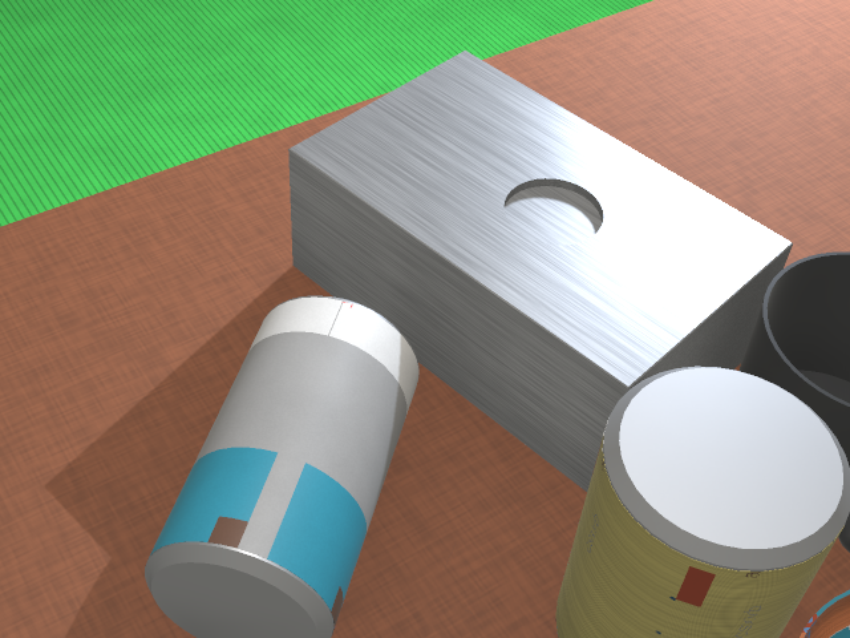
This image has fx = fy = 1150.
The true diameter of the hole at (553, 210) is 1.6 inches.
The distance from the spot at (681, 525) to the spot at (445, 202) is 7.6 inches.
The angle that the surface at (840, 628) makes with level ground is 52 degrees.
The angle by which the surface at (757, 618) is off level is 90 degrees.
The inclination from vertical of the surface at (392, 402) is 27 degrees.
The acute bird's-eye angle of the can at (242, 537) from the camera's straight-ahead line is 11 degrees.
